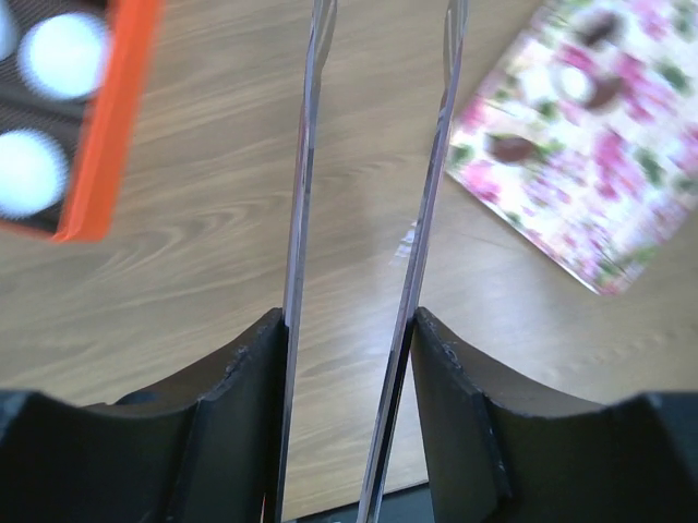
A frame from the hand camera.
<question>depth of the surface at (43, 302)</question>
<answer>I'd estimate 40 cm.</answer>
<question>Compare the depth of the surface at (480, 381) and the surface at (591, 25). Which is farther?</question>
<answer>My answer is the surface at (591, 25).</answer>
<question>Guess how far the surface at (110, 209) is from the lens.</question>
<answer>Somewhere near 39 cm.</answer>
<question>how far apart the surface at (591, 25) and the surface at (410, 181)</question>
<answer>approx 22 cm</answer>
<question>What's the depth to the surface at (410, 181)?</question>
<answer>Around 40 cm.</answer>
